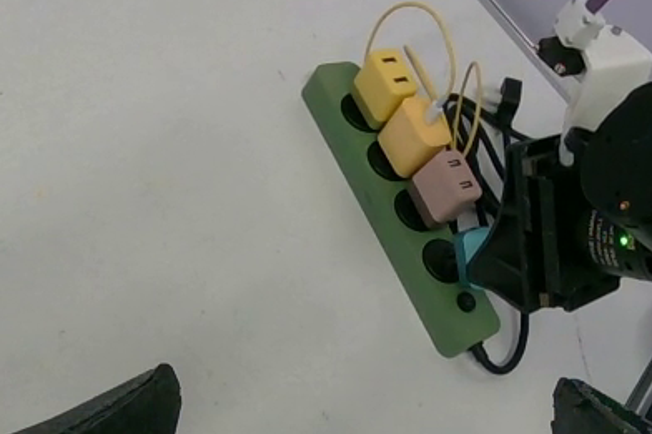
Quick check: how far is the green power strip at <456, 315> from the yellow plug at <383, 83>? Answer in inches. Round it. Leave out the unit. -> 7
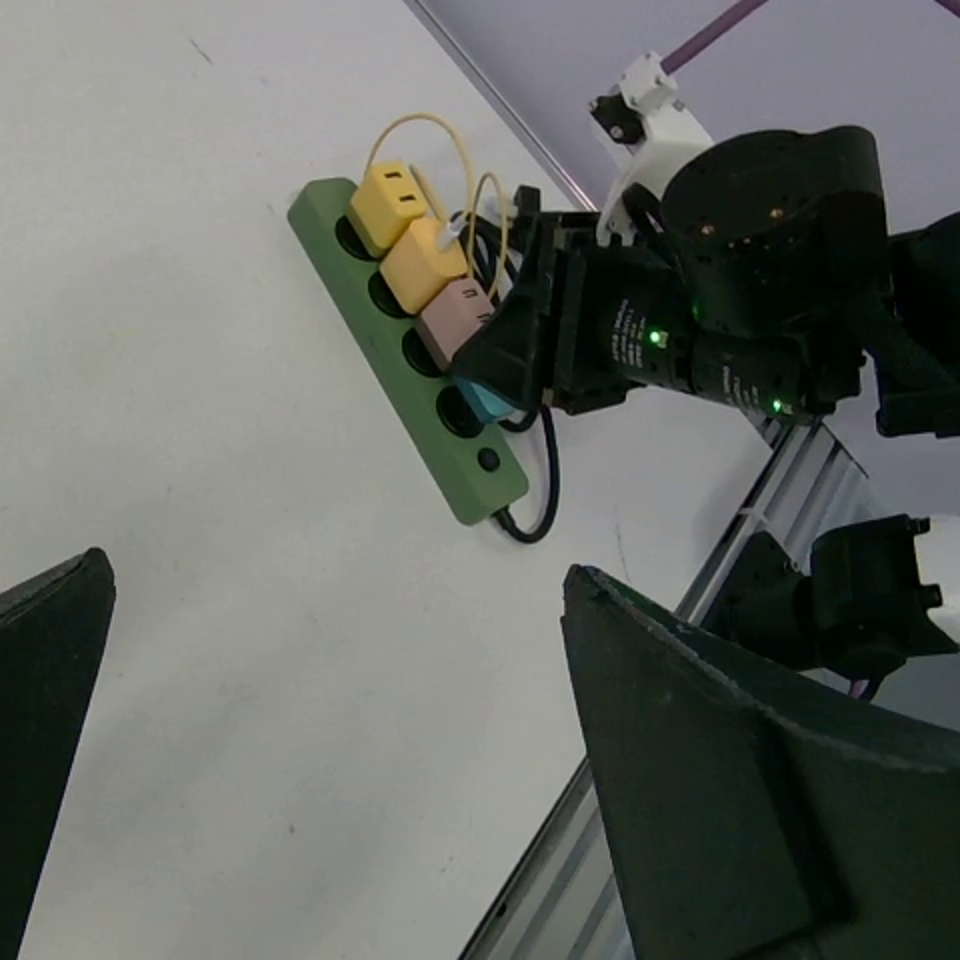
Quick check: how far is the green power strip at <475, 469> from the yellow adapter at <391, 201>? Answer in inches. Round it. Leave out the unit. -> 7
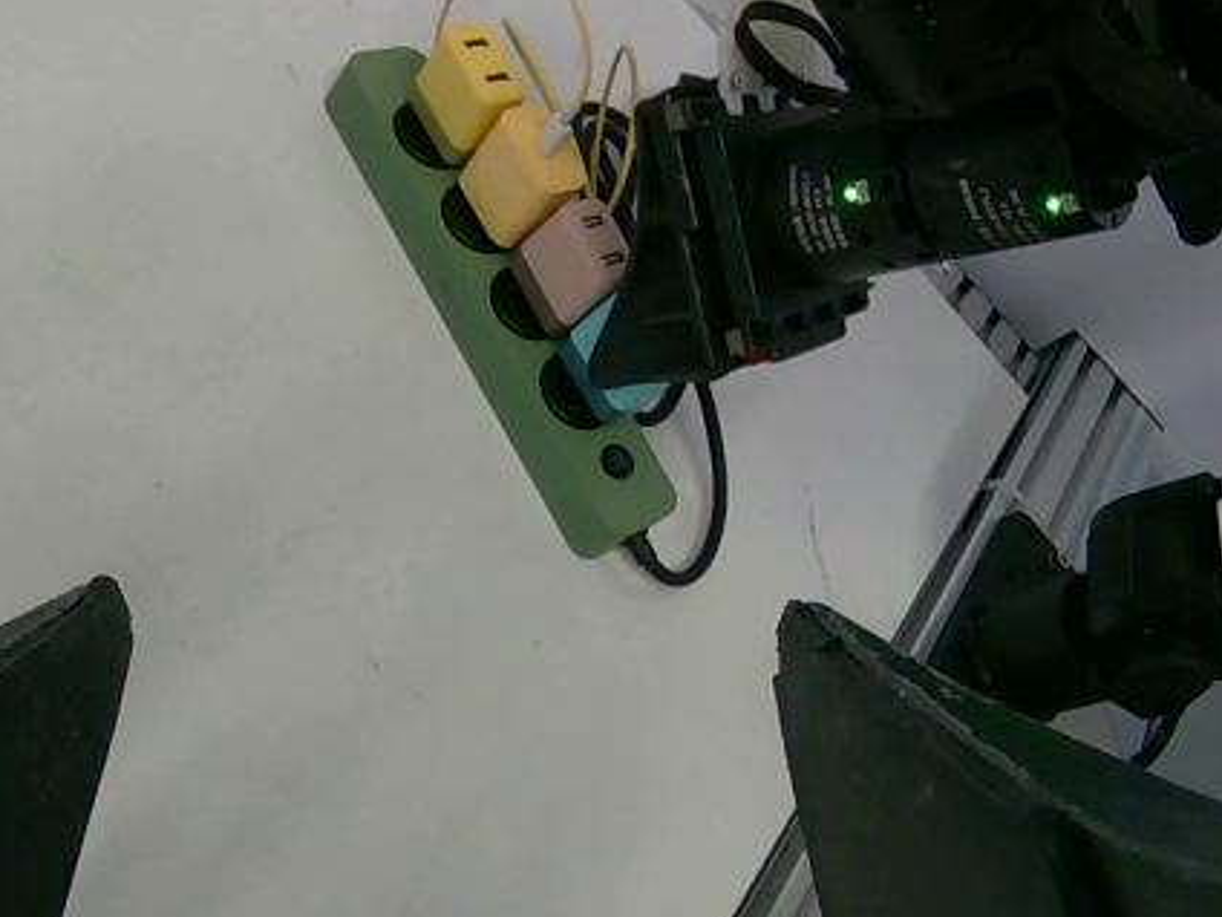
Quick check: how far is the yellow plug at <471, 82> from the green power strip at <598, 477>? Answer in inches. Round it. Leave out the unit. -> 7
